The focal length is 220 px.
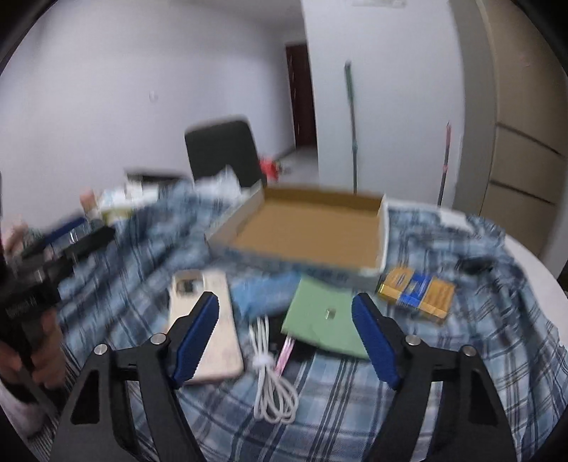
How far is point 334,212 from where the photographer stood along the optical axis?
391 mm

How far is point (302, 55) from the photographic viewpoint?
9.609ft

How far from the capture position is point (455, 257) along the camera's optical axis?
24.0cm

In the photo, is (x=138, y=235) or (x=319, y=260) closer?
(x=319, y=260)

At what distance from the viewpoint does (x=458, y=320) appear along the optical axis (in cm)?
17.3

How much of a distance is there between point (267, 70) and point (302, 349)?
368.3cm

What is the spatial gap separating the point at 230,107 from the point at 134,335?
266.5 cm

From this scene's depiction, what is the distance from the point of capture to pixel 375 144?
115.7 centimetres

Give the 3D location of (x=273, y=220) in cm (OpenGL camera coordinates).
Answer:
(-1.6, 3.1, -39.1)

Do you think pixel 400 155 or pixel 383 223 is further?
pixel 400 155

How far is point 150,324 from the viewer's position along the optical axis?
22.1cm

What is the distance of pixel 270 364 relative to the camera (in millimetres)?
165

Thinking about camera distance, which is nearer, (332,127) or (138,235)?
(138,235)

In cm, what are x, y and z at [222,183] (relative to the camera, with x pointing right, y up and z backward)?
(-14.5, 13.0, -50.1)

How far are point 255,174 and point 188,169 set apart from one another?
1.08 metres

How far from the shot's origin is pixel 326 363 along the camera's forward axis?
0.18m

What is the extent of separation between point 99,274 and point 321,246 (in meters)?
0.37

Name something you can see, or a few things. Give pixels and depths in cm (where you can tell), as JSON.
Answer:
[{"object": "light blue packet", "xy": [262, 294], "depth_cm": 21.0}, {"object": "white cable", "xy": [269, 373]}, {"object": "green pouch", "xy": [326, 319], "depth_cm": 19.3}, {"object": "box", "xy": [309, 230], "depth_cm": 35.6}]
